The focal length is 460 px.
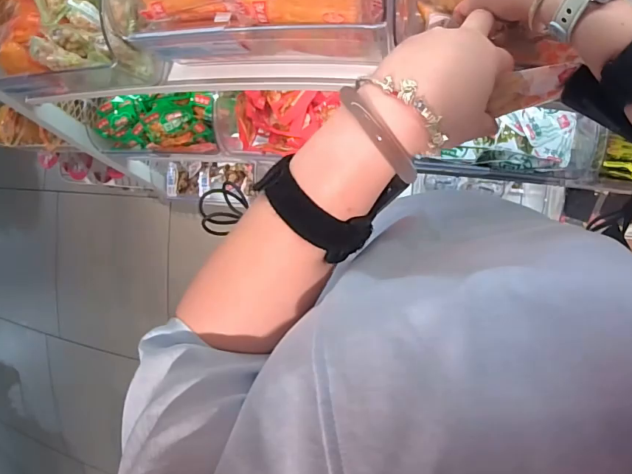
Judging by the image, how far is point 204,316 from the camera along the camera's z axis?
0.273m

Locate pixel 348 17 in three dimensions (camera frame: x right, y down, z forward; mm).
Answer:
(17, -164, 312)

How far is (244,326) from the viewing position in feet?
0.871

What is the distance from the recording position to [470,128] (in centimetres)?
24.5

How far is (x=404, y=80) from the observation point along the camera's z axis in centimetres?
22.4

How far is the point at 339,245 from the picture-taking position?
0.266 m

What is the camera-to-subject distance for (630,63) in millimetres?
196

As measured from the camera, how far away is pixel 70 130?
0.659 m

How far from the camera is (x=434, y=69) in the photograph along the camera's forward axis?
0.741ft

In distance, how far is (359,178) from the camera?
23.6 centimetres

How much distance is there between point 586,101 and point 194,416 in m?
0.307

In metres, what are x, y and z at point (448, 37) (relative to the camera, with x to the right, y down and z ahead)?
(0.073, -0.118, 0.240)

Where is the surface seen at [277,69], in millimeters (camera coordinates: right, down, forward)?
(-46, -173, 453)
